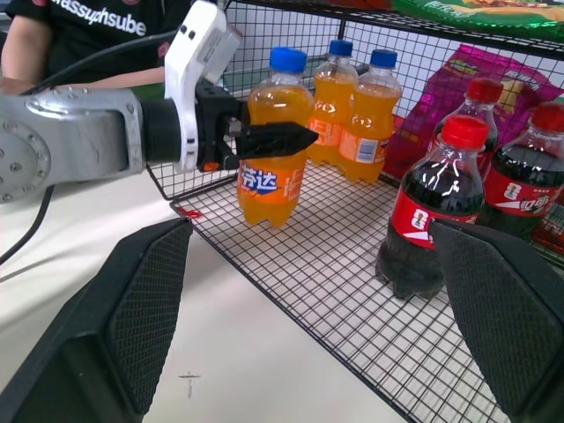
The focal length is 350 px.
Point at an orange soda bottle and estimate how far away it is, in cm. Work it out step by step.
Location: (368, 128)
Endpoints: (356, 181), (388, 50)
Apparent size = sqrt((388 - 356)^2 + (181 - 50)^2) = 135 px
Actual size: about 15.8 cm
Distance = focal length * actual size / apparent size = 350 * 15.8 / 135 = 41.0 cm
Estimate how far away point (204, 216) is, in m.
0.381
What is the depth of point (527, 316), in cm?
6.4
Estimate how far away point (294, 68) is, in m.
0.295
